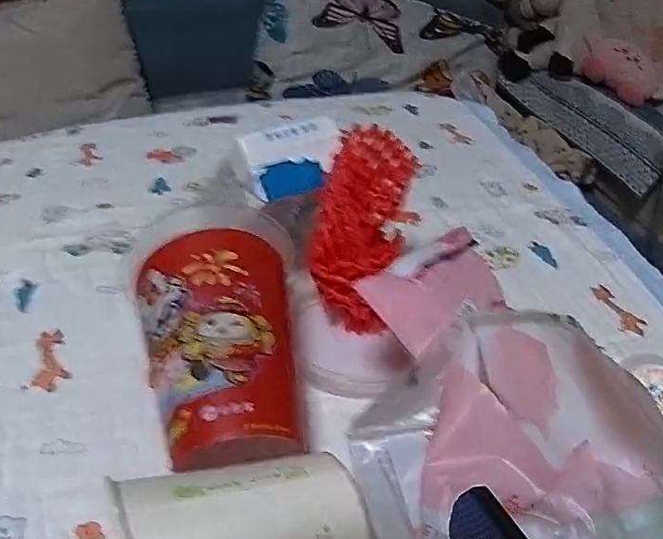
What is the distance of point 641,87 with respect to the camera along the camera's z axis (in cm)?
116.0

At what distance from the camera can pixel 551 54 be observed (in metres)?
1.28

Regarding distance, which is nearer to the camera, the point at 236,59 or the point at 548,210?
the point at 548,210

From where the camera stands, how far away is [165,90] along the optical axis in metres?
1.24

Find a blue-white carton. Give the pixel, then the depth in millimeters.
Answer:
(285,161), 309 millimeters

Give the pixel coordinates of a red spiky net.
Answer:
(359, 228)

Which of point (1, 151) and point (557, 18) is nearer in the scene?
point (1, 151)

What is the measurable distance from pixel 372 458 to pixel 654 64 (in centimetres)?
137.1

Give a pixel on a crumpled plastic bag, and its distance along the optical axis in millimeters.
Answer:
[541, 433], 175 millimeters

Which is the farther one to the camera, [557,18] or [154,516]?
[557,18]

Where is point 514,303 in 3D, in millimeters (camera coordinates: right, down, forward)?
(122, 20, 370)

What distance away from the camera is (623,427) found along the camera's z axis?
0.544ft

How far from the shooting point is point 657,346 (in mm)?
347

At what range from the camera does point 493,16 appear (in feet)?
4.65

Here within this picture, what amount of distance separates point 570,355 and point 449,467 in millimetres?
55

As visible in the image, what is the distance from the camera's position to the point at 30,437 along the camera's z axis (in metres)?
0.25

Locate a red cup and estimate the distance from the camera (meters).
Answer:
(219, 339), 0.230 meters

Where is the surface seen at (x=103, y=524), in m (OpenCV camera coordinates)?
(-0.097, 0.111, 0.219)

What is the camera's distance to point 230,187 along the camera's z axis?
1.069ft

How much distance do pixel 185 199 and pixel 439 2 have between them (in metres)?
1.19

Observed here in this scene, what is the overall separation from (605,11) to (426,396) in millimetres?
1481
